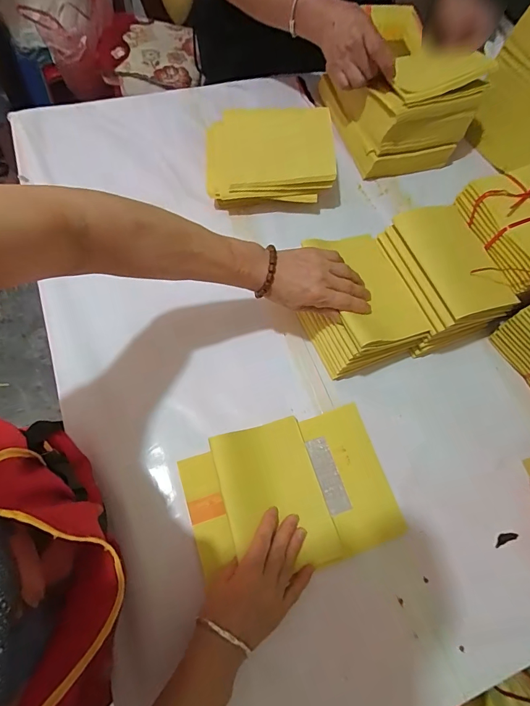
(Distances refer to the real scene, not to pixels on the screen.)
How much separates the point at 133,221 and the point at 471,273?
15.50 inches

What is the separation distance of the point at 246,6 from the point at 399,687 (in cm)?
96.1

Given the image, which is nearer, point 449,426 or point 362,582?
point 362,582

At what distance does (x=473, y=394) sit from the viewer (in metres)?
0.494

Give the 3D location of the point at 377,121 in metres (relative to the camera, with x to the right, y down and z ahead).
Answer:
(0.192, -0.396, 0.647)

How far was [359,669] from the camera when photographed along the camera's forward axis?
393 mm

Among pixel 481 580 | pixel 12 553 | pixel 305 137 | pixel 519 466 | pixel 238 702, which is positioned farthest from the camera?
pixel 305 137

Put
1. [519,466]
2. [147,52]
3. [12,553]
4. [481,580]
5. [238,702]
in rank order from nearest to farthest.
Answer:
[12,553], [238,702], [481,580], [519,466], [147,52]

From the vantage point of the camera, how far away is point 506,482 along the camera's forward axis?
45.9 centimetres

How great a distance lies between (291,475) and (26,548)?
273 mm

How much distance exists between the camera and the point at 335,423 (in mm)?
473

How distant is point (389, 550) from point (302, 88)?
2.676 ft

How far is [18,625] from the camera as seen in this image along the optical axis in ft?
0.686

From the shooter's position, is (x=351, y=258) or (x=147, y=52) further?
(x=147, y=52)

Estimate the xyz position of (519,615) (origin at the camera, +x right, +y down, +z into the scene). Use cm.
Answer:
(28.1, 29.0, 41.7)

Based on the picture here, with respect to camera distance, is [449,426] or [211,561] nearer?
[211,561]

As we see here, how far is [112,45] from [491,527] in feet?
4.810

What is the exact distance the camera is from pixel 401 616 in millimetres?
411

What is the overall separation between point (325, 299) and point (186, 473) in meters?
0.252

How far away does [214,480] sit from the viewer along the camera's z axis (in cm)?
43.2

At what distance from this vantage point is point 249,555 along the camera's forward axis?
0.376m

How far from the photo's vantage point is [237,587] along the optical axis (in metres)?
0.357

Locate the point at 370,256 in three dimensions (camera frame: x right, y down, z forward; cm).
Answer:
(14.0, -12.8, 50.2)
